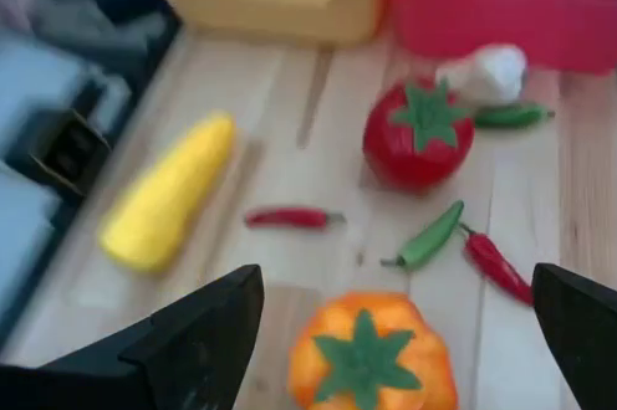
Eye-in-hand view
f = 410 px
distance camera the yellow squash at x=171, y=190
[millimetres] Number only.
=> 249
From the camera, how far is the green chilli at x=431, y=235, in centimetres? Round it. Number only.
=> 25
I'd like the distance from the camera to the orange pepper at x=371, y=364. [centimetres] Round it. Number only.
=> 17
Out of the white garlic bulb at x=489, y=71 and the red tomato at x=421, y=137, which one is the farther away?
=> white garlic bulb
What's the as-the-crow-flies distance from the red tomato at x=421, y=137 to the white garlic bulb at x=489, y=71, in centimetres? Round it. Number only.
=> 9
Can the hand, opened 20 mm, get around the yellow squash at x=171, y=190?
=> No.
